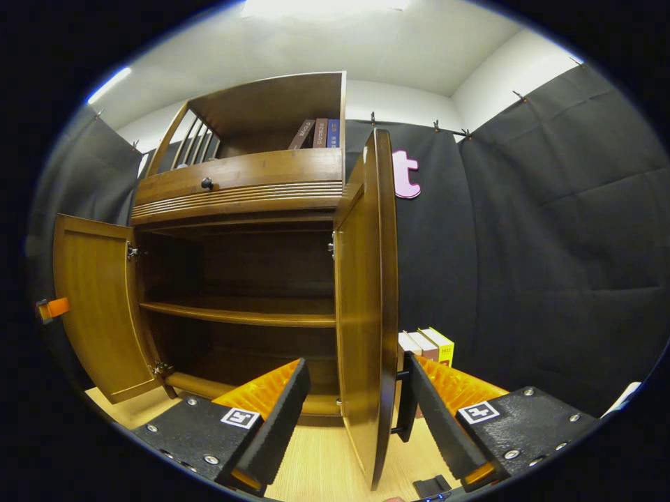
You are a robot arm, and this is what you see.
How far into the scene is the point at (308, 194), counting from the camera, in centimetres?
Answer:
It's roughly 41.5 centimetres from the lens.
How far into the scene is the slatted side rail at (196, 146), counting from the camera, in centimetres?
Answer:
It's roughly 72.2 centimetres from the lens.
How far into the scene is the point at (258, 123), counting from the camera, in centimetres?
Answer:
It's roughly 79.1 centimetres from the lens.
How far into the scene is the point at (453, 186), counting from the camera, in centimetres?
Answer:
It's roughly 98.1 centimetres from the lens.
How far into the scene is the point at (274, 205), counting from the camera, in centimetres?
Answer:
It's roughly 41.5 centimetres from the lens.
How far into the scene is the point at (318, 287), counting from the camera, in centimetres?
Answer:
It's roughly 79.0 centimetres from the lens.
